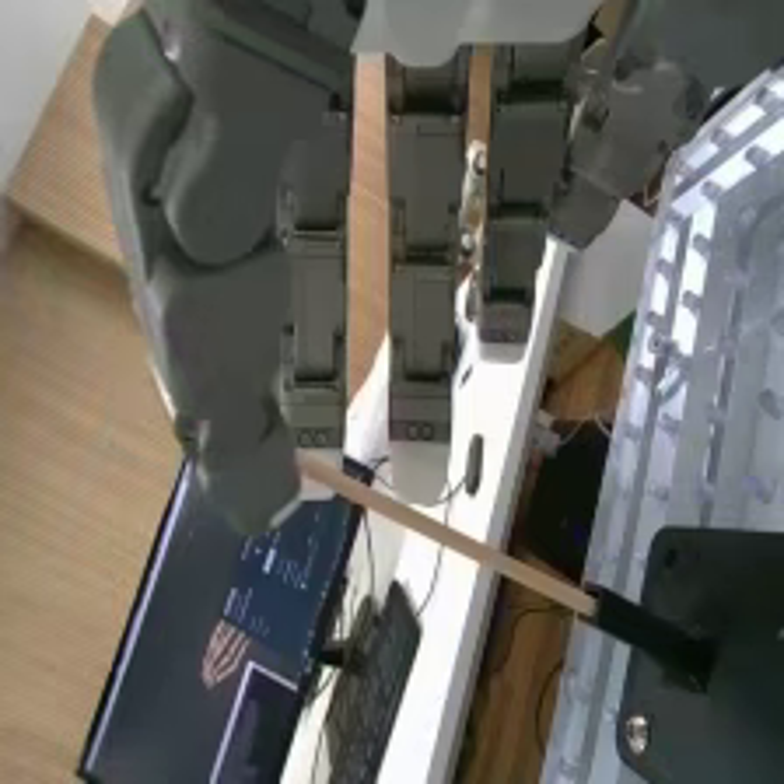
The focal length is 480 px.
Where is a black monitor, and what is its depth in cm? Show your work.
Pixel: (215, 663)
Endpoints: (135, 612), (313, 673)
Size in the image = √((313 - 135)² + (673 - 612)²) = 188 px
True size ≈ 31.9 cm
Distance from the camera = focal length · true size / size in the image = 480 · 31.9 / 188 = 81.4 cm
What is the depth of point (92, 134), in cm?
229.5
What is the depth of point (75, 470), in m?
2.289
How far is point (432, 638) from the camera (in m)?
0.583
